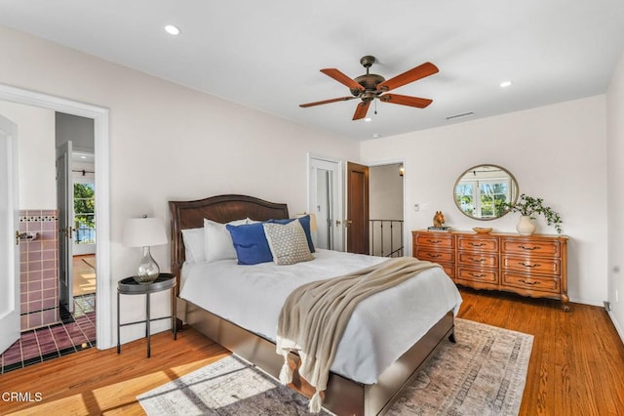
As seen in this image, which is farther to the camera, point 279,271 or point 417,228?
point 417,228

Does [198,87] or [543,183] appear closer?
[198,87]

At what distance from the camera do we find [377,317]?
1.64 m

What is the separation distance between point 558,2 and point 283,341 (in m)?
2.78

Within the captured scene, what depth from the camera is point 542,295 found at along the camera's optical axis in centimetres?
362

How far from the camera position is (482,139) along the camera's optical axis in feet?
14.6

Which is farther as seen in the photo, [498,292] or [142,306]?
[498,292]

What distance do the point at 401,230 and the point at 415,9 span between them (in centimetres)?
569

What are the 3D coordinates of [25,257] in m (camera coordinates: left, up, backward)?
(2.97, -0.51, -3.08)

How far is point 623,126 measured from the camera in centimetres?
263

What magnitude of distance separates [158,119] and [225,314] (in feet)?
6.74

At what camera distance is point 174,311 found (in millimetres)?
2852

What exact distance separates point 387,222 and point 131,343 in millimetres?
5790

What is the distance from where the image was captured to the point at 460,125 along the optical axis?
4.66 meters

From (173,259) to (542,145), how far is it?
189 inches

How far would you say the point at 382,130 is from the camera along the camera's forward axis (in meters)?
5.02

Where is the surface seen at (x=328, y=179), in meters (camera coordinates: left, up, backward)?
(-0.28, 0.51, -5.25)

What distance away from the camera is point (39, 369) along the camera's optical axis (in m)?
2.26

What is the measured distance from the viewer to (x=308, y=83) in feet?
10.4

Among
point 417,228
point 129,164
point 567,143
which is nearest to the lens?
point 129,164

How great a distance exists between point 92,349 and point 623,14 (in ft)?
15.9

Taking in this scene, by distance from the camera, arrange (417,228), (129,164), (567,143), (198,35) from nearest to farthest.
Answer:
1. (198,35)
2. (129,164)
3. (567,143)
4. (417,228)

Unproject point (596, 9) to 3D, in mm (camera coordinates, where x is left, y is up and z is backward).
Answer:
(-1913, 1335, -1997)
